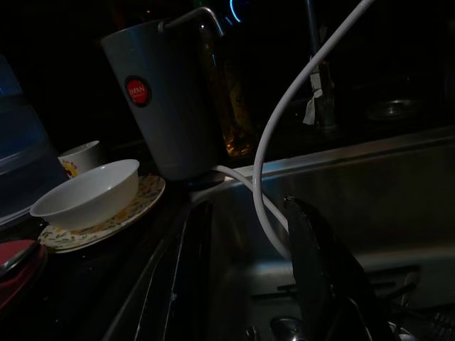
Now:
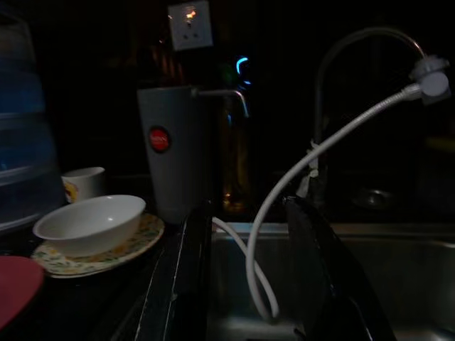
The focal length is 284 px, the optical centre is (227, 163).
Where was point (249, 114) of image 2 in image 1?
[224, 31]
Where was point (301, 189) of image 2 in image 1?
[307, 115]
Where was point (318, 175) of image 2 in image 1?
[323, 94]
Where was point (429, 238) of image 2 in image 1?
out of view
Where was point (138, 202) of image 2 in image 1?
[132, 163]
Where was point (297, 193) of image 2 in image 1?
[304, 121]
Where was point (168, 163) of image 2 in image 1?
[154, 116]
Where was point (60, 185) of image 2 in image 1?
[60, 167]
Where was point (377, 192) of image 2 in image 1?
[396, 101]
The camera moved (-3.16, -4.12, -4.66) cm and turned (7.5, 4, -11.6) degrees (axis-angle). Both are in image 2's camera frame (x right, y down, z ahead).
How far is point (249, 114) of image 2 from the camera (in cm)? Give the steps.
Same point in image 1: (224, 31)
Lens distortion: small
Without the rotation = (224, 31) rotated by (-7.5, -4, 11.6) degrees = (227, 74)
Shift in y = 74 - 114 = -40 px
Pixels from centre = 74 - 163 = -89 px
Depth = (focal length × move down - pixels from centre × move ahead) / shift = (284 × (-4.12) - (-89) × (-4.66)) / (-40) = (-1170.08 - 414.74) / (-40) = -1584.82 / (-40) = 39.6 cm
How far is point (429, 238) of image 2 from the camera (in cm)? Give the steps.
Same point in image 1: out of view, so can't triangulate
Estimated depth ≈ 46.5 cm
